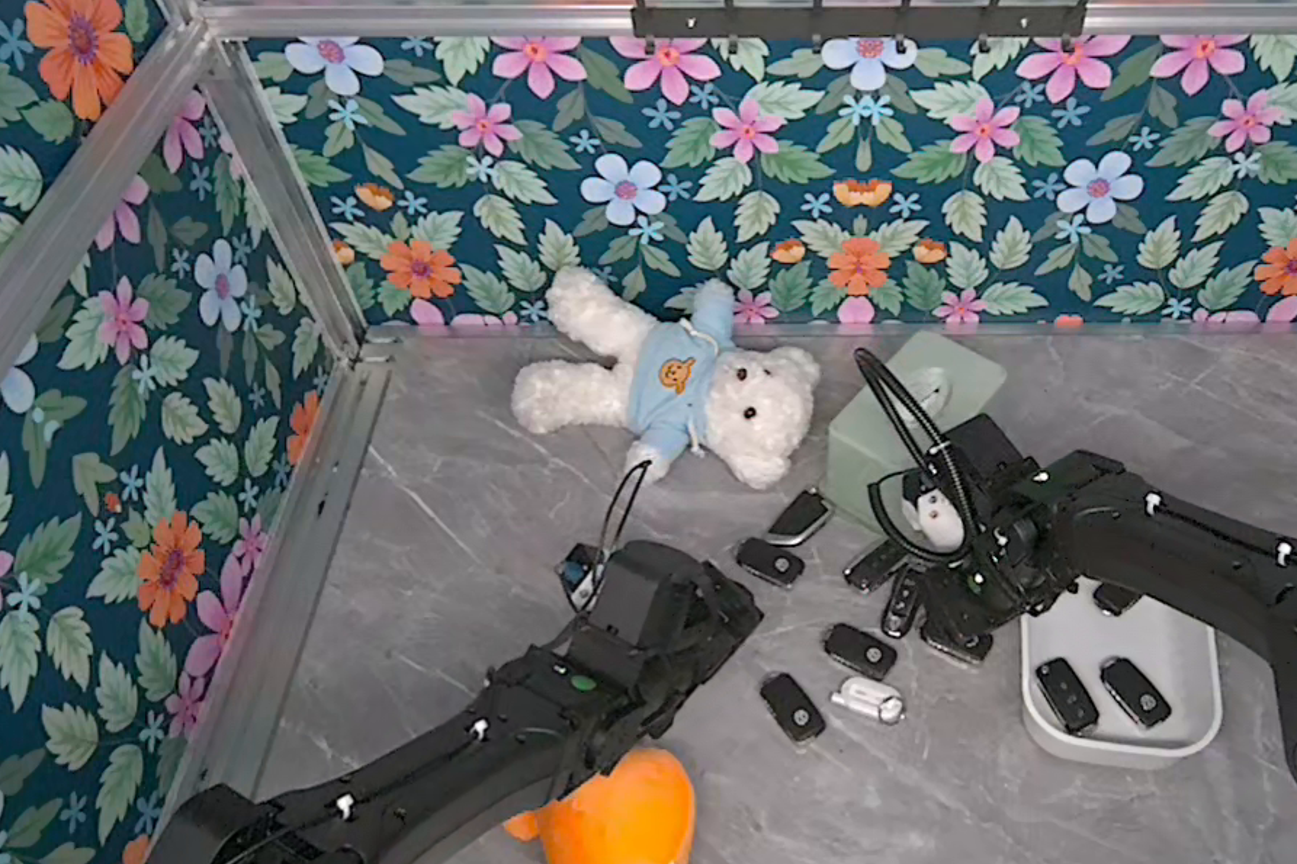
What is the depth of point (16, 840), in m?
0.77
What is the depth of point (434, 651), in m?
0.98
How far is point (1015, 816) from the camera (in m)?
0.88
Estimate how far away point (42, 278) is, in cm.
74.5
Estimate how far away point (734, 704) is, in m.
0.95
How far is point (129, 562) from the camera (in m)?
0.90
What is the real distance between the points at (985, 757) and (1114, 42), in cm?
66.0
